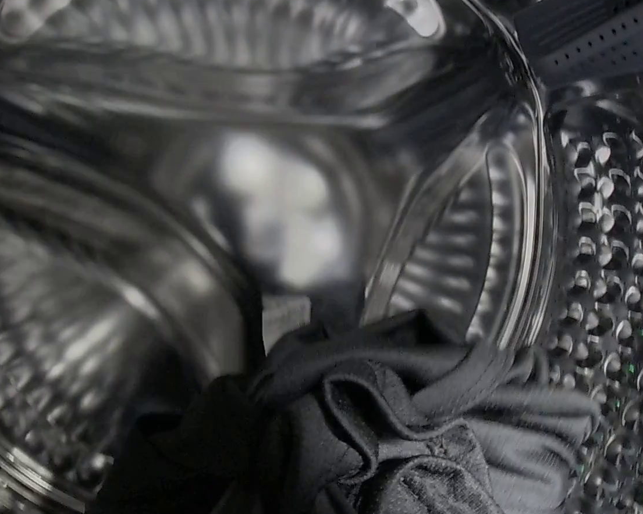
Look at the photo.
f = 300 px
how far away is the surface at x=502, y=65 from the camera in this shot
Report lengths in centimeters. 20.7 cm
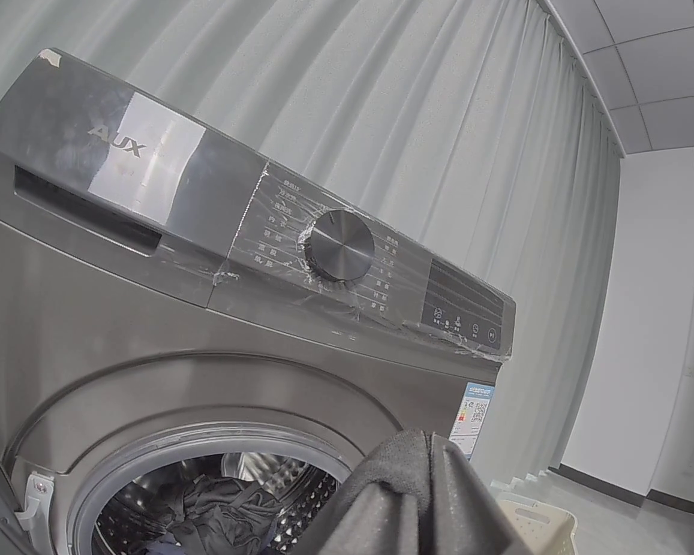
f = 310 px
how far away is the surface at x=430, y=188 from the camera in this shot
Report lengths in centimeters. 103.5 cm
